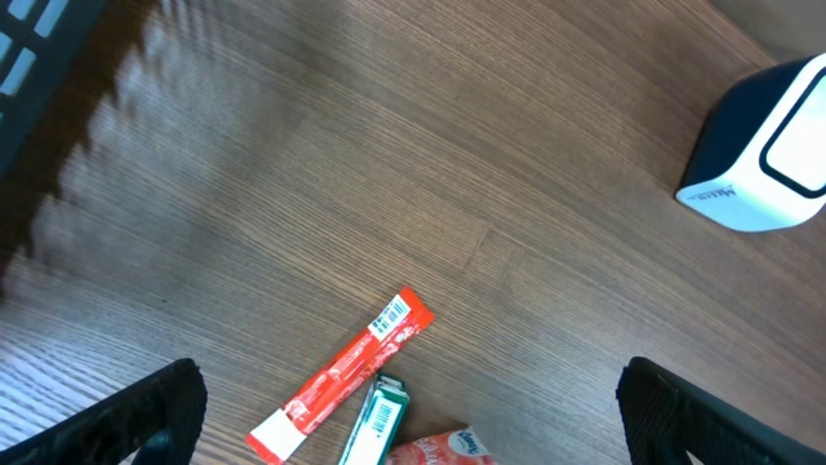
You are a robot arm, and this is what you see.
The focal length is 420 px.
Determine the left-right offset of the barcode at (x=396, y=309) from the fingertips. Left by 1.2 centimetres.
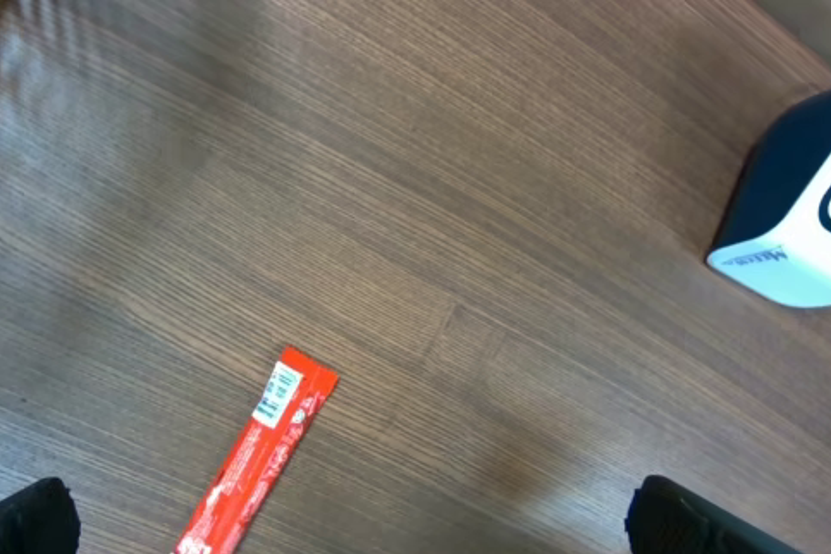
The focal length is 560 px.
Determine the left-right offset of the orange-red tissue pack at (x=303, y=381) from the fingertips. Left by 2.9 centimetres.
